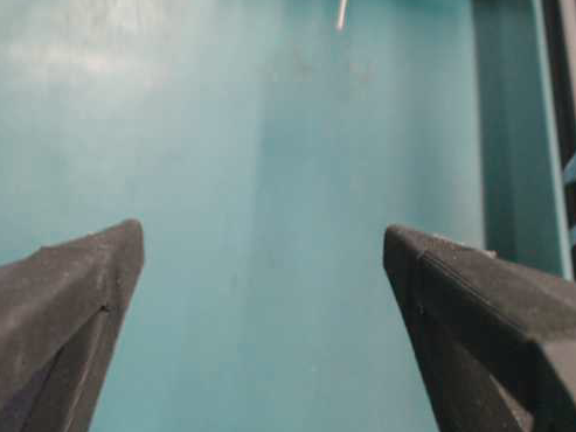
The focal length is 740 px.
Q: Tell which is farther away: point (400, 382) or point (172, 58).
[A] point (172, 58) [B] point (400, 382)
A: A
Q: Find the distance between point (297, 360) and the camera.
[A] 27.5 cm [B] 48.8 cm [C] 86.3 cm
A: A
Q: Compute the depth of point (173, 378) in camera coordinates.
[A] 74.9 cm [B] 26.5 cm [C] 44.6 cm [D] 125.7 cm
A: B
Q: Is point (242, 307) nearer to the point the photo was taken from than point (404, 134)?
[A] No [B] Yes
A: B
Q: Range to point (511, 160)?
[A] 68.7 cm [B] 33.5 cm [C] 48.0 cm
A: B
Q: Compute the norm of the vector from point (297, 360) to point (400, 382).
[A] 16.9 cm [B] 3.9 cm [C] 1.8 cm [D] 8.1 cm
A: B
